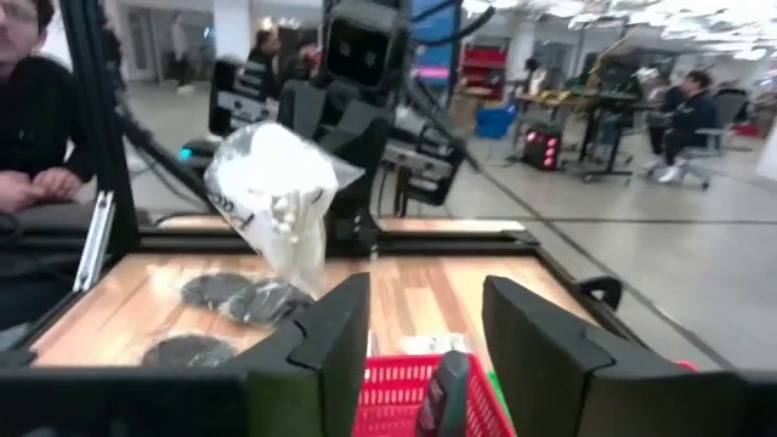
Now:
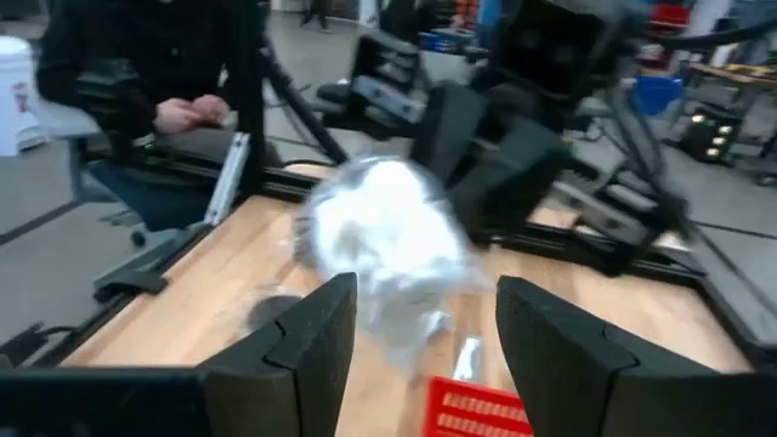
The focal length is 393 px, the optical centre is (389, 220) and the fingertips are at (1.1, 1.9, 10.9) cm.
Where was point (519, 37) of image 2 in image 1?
[337, 48]
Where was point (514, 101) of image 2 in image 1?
[344, 92]
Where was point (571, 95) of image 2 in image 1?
[379, 86]
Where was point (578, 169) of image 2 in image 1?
[400, 136]
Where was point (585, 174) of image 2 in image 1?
[405, 139]
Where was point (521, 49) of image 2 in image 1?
[340, 56]
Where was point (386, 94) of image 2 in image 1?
[245, 103]
